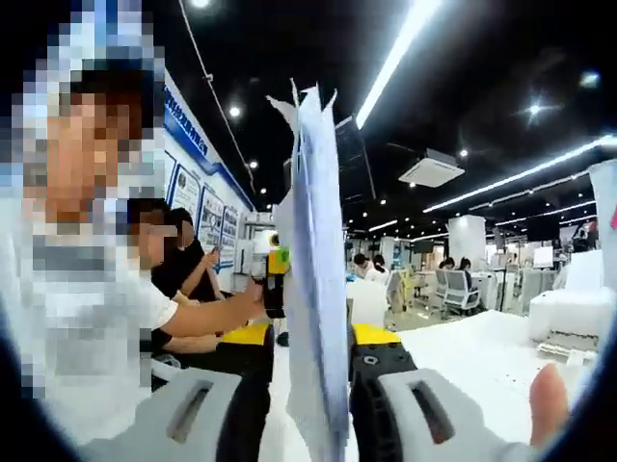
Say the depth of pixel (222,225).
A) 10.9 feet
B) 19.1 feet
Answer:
A) 10.9 feet
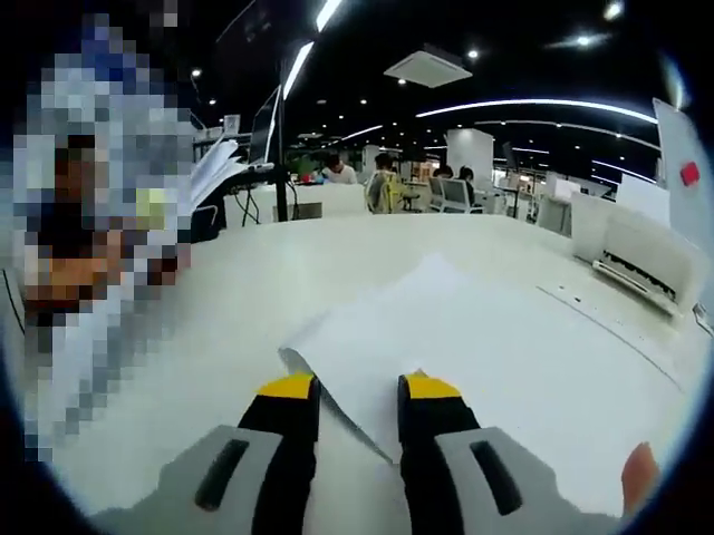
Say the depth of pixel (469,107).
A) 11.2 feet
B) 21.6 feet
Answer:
A) 11.2 feet
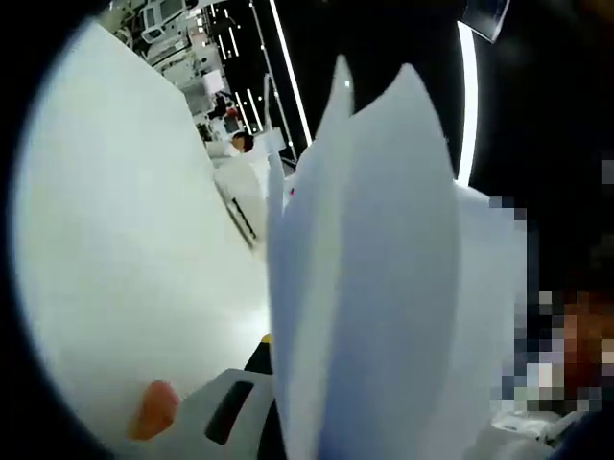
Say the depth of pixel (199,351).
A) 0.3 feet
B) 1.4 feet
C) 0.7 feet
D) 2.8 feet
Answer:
A) 0.3 feet
